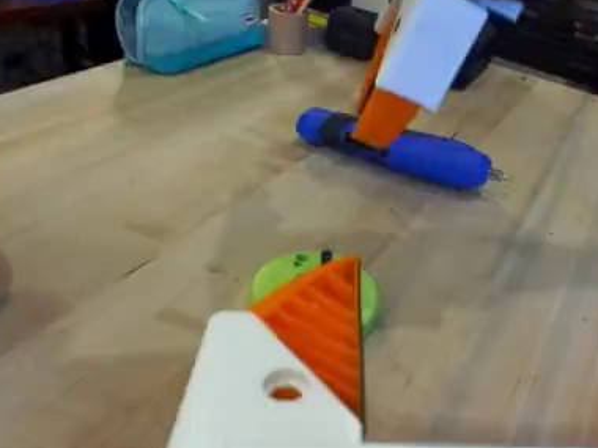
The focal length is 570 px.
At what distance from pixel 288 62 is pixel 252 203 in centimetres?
38.2

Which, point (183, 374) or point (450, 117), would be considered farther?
point (450, 117)

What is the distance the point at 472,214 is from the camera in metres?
0.54

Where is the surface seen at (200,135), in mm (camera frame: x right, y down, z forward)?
(-102, -92, 621)

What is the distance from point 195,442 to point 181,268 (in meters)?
0.35

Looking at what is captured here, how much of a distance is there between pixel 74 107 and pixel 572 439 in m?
0.57

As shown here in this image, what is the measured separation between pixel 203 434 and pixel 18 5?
1599 millimetres

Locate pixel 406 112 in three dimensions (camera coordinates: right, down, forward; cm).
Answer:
(5.7, -5.9, 29.9)

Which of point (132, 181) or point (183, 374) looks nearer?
point (183, 374)

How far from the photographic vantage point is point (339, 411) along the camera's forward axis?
3.99 inches

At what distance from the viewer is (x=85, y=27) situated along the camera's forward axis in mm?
1892

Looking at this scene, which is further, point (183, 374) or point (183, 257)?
point (183, 257)

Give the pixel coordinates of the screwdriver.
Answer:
(397, 148)

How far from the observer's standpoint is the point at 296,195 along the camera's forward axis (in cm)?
53.8

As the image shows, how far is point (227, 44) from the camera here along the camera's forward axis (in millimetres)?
820

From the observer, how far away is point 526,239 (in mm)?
508

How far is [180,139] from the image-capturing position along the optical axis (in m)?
0.61

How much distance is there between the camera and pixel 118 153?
573mm

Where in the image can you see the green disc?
(287, 272)
